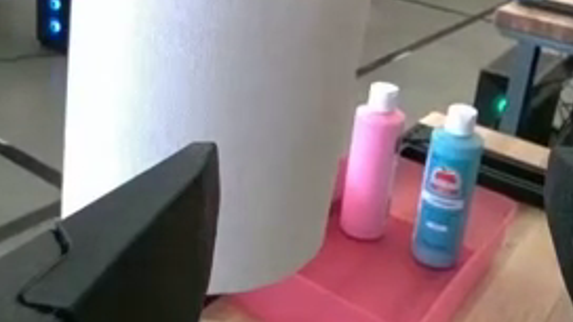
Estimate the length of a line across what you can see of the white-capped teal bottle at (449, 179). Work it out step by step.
True size ≈ 16.4 cm
Edges: (432, 265), (464, 106)
Size in pixels = √((464 − 432)² + (265 − 106)²) = 162 px
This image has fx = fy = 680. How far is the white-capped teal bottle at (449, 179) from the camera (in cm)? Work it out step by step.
Depth = focal length × true size / size in pixels = 680 × 16.4 / 162 = 68.8 cm
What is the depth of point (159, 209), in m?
0.081
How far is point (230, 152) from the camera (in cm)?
32.4
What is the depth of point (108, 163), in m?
0.334
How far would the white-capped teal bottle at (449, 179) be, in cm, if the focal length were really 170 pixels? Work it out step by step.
Depth = focal length × true size / size in pixels = 170 × 16.4 / 162 = 17.2 cm
